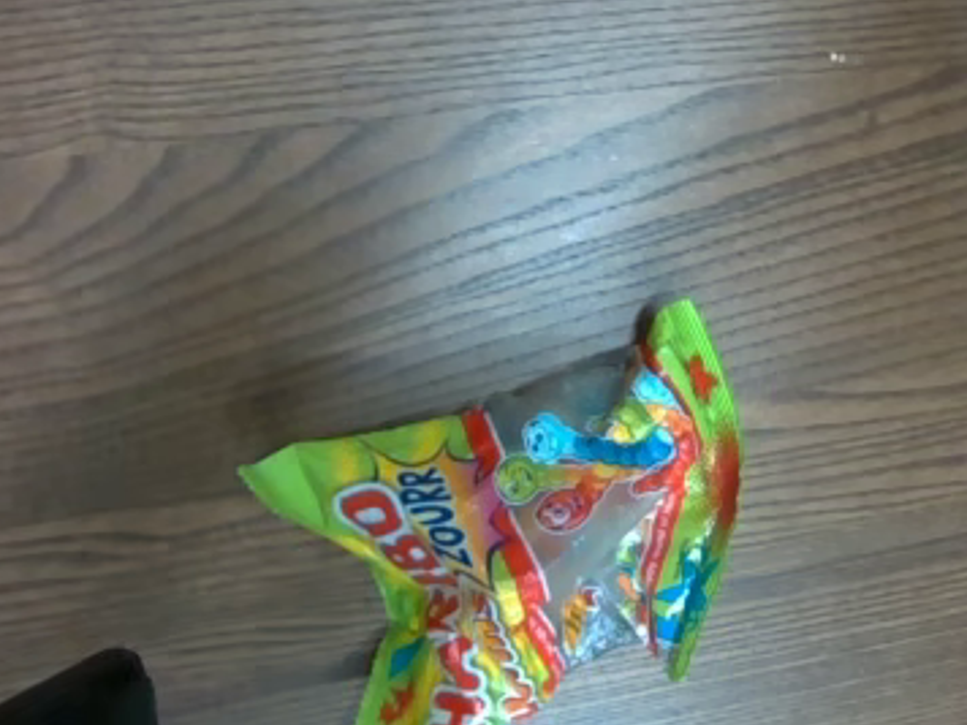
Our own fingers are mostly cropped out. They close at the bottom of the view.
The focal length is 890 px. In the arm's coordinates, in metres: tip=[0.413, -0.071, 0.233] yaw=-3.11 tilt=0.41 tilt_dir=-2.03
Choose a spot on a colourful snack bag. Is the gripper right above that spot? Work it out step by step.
Colourful snack bag: pixel (533, 511)
Going straight down, the gripper lands at: (481, 430)
Offset right in the image ≈ 0.016 m
Offset up in the image ≈ -0.026 m
Image right, in the arm's axes = (cos(yaw), sin(yaw)) = (cos(-3.11), sin(-3.11)) = (-1.000, -0.032)
Image up, in the arm's axes = (-sin(yaw), cos(yaw)) = (0.032, -1.000)
Move = offset right × image right + offset up × image up = 0.016 × (-1.000, -0.032) + (-0.026) × (0.032, -1.000) = (-0.017, 0.025) m
New position = tip + move = (0.413, -0.071) + (-0.017, 0.025) = (0.396, -0.046) m
Length of the move = √((-0.017)² + 0.025²) = 0.030 m
Lined up (within 0.02 m)? 0.030 ≥ 0.02, so no
